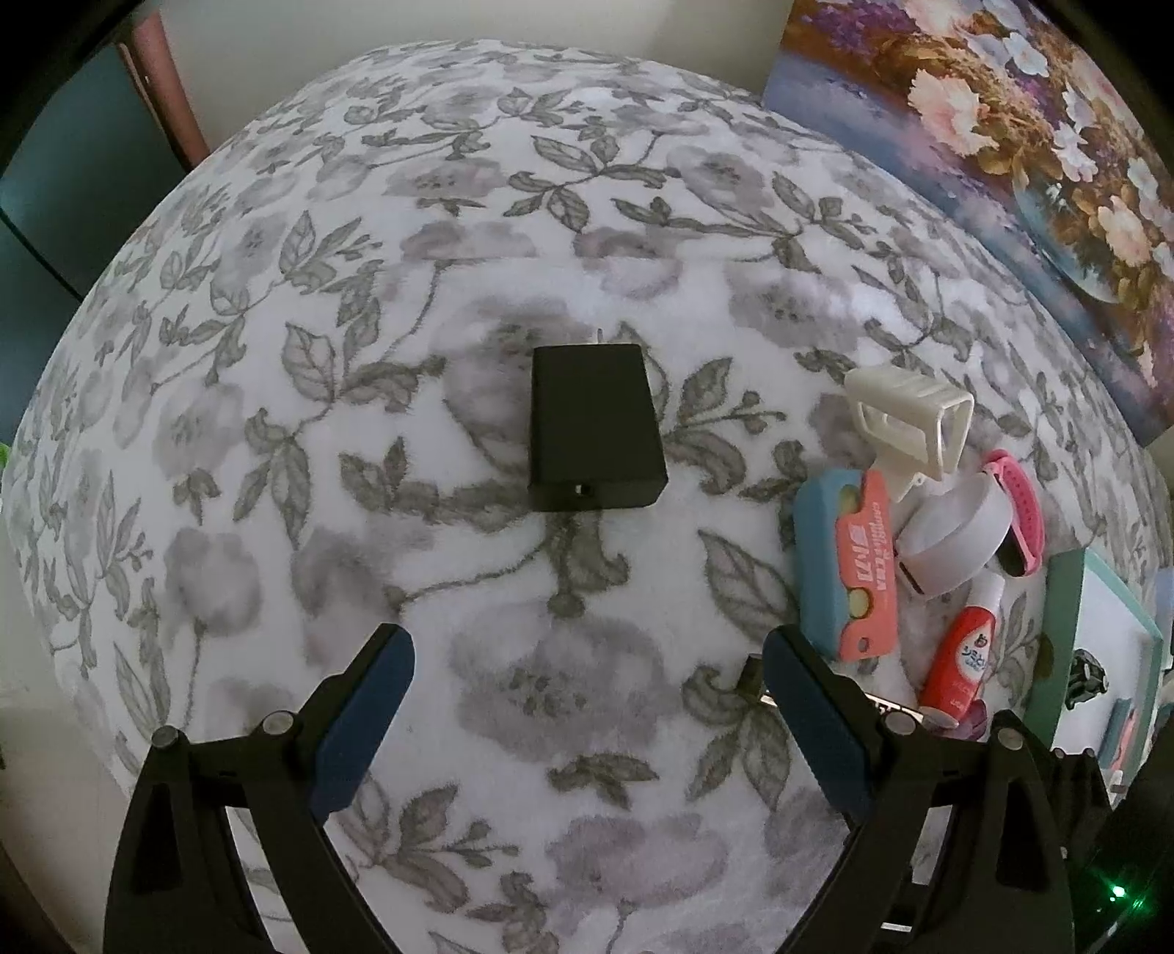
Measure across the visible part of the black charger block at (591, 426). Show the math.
True size ≈ 3.9 cm
Edge pixels: (530, 429), (656, 423)
Apparent size = √((656 - 530)² + (429 - 423)²) = 126 px
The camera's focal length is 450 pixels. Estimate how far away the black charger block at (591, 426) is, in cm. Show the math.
Distance from the camera = focal length × true size / apparent size = 450 × 3.9 / 126 = 13.9 cm
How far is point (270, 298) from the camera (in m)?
0.18
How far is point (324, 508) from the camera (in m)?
0.15
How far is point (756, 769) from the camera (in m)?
0.14
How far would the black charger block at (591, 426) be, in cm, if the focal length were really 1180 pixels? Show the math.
Distance from the camera = focal length × true size / apparent size = 1180 × 3.9 / 126 = 36.5 cm
